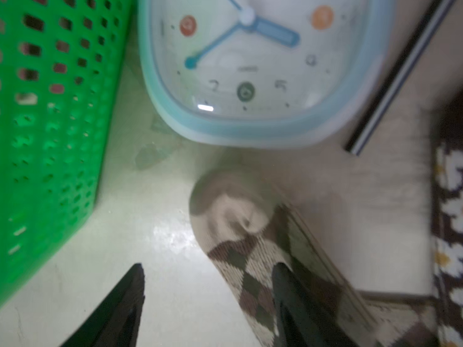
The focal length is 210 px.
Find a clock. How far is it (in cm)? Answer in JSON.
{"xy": [262, 51], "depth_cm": 8.5}
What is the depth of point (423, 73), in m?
0.097
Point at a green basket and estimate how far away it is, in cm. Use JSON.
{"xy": [20, 40], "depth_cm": 6.1}
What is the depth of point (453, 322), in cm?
10.6
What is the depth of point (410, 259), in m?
0.113
